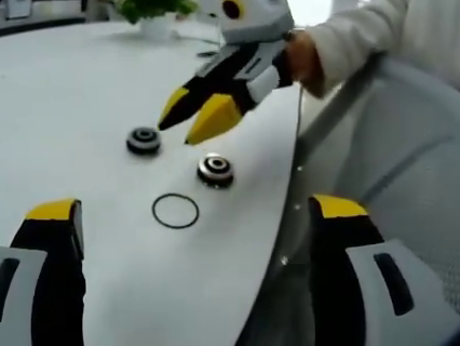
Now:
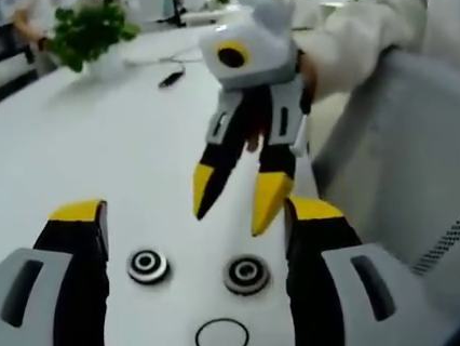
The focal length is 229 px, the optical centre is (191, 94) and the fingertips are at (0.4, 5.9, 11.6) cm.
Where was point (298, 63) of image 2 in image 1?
[290, 35]
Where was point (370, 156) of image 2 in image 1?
[343, 136]
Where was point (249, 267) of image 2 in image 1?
[220, 162]
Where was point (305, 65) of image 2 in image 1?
[298, 41]
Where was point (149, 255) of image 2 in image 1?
[149, 131]
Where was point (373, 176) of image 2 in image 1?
[340, 152]
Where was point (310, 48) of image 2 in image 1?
[316, 38]
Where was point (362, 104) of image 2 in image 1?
[347, 96]
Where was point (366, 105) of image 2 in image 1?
[350, 97]
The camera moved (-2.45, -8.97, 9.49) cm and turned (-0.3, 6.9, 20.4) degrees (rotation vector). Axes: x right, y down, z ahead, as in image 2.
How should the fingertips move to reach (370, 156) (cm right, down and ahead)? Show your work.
In image 1: (343, 136)
Lens distortion: too large to triangulate
Estimated depth: about 20.5 cm
Right of the camera: about 21.4 cm
Down from the camera: about 7.4 cm
Offset = (right, down, depth) - fingertips = (21.4, 7.4, 20.5) - (0.4, 5.9, 11.6) = (21.0, 1.5, 8.9) cm
Between the fingers? no
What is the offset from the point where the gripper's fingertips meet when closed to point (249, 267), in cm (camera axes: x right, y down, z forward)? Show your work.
In image 1: (220, 162)
Lens distortion: too large to triangulate
Estimated depth: about 16.0 cm
Right of the camera: about 5.3 cm
Down from the camera: about 15.7 cm
Offset = (right, down, depth) - fingertips = (5.3, 15.7, 16.0) - (0.4, 5.9, 11.6) = (4.9, 9.8, 4.4) cm
Between the fingers? no
